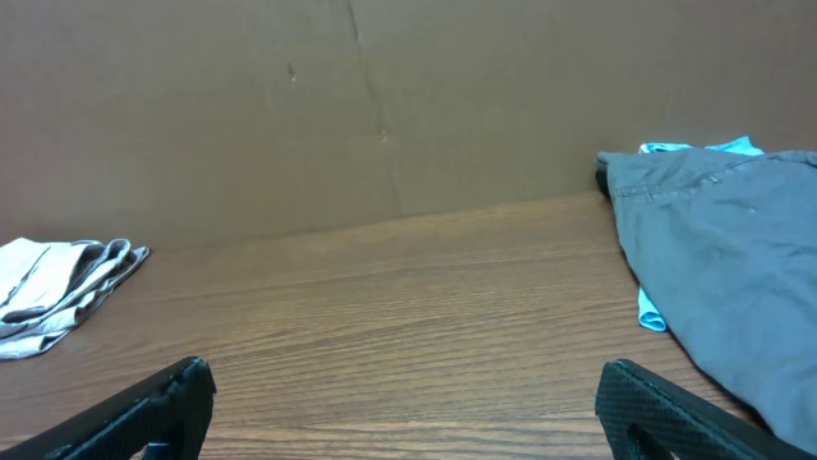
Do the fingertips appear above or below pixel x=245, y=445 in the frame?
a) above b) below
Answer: a
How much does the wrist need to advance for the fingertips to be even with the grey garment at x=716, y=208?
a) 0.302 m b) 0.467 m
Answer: a
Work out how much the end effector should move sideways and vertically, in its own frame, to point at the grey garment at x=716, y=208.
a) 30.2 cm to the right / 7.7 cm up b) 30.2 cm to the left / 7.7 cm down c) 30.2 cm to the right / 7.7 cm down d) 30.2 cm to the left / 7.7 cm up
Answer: c
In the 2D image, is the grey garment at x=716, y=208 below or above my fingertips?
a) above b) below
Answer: a
